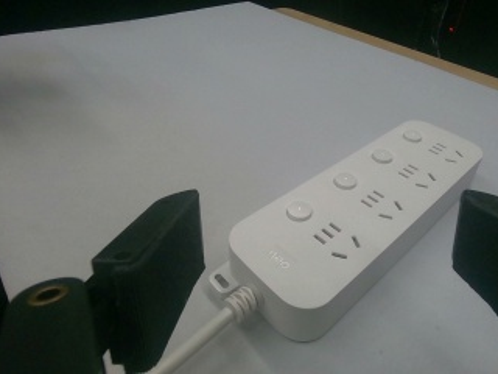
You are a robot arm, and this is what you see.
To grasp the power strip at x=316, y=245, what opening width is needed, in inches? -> That'd be about 3 inches.
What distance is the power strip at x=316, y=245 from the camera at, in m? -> Somewhere near 0.18 meters.
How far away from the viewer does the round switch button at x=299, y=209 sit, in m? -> Around 0.20 meters.
